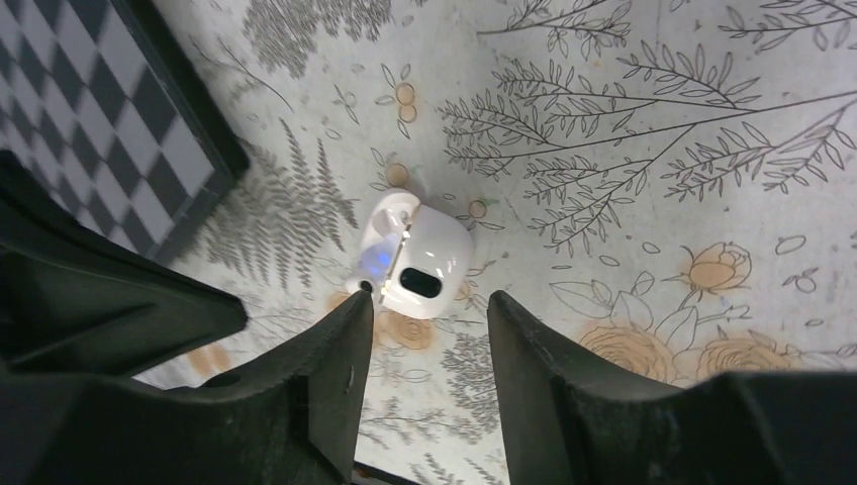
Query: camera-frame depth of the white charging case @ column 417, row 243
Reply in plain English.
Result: About 19.4 centimetres.
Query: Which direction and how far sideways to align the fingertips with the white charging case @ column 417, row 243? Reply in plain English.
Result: Looks like 0.6 centimetres left.
